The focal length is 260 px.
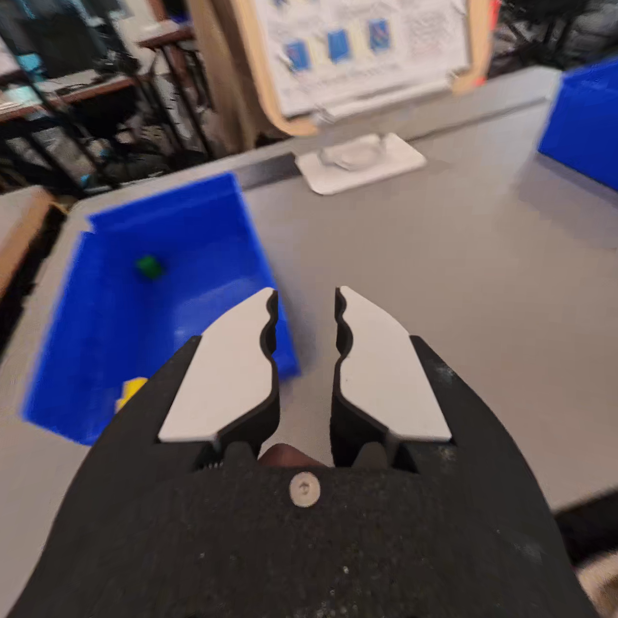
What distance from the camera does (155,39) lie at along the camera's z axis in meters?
1.568

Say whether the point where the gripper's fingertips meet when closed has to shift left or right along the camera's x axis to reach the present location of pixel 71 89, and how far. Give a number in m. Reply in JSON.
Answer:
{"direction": "left", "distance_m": 1.519}

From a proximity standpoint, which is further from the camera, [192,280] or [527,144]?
[527,144]

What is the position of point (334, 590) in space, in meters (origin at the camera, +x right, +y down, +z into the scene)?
(0.004, 0.041, 0.038)

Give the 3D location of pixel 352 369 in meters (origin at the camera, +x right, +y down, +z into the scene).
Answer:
(0.014, 0.019, 0.080)

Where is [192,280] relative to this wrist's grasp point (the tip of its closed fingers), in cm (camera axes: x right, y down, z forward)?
(-17.9, -3.4, 25.7)

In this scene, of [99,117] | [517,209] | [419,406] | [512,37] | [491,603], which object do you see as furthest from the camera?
[512,37]

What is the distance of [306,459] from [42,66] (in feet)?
11.614

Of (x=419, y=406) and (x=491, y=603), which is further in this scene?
(x=419, y=406)

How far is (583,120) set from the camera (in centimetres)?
38.0

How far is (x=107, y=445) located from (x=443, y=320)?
318 millimetres

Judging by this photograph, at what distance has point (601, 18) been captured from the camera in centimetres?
284.1

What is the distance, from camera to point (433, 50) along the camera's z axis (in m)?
0.364

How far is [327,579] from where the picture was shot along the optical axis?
0.128 ft

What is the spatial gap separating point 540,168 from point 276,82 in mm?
446

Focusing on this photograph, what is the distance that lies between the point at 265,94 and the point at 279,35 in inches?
2.58

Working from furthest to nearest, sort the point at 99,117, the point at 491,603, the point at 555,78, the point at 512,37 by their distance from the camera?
the point at 512,37, the point at 99,117, the point at 555,78, the point at 491,603

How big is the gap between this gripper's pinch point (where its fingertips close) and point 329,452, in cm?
17.7

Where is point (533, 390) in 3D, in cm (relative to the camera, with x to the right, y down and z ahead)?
(21.5, 7.8, 24.8)

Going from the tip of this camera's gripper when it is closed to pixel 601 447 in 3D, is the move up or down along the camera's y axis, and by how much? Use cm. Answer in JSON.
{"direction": "down", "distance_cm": 12.5}

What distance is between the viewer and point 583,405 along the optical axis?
0.235m

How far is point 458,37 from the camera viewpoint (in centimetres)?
36.5

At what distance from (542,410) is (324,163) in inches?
20.75

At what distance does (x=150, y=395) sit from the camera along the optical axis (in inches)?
2.81

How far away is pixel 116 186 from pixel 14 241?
2.695 ft

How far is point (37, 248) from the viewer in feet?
1.724

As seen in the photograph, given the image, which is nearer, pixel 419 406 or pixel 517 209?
pixel 419 406
